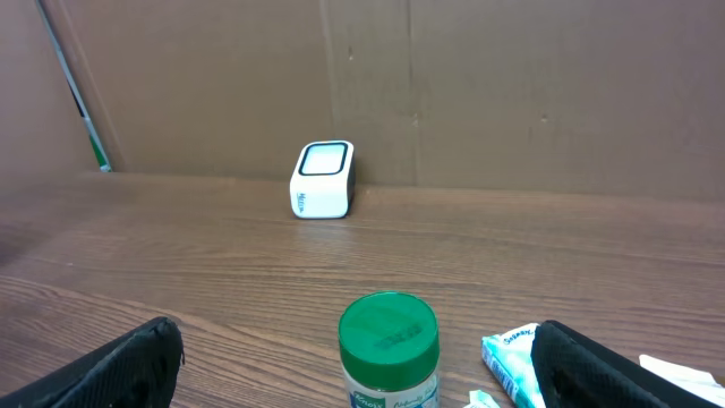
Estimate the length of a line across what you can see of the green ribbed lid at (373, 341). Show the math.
Real span ≈ 6.1 cm
Edge pixels: (339, 341), (437, 341)
Apparent span = 437 − 339 = 98 px
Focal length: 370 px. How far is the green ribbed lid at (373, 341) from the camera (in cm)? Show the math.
Depth = focal length × real span / apparent span = 370 × 6.1 / 98 = 23.0 cm
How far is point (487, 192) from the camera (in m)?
0.594
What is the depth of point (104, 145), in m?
0.940
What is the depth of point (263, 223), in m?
0.574
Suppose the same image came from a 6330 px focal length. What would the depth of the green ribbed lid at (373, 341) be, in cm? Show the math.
Depth = focal length × real span / apparent span = 6330 × 6.1 / 98 = 394.0 cm
